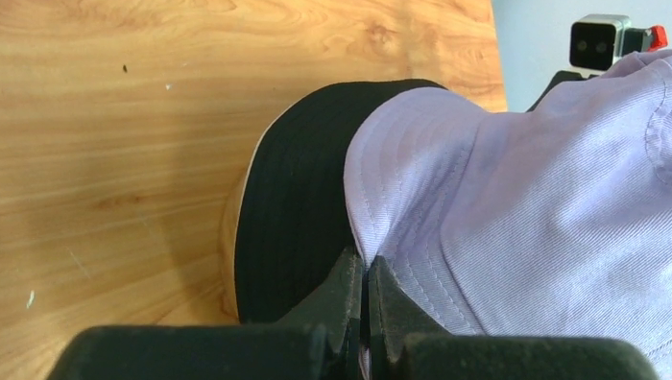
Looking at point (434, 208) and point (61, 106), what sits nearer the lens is point (434, 208).
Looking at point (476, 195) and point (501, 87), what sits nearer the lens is point (476, 195).
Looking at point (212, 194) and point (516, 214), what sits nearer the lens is point (516, 214).
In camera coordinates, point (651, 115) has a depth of 5.2 inches.
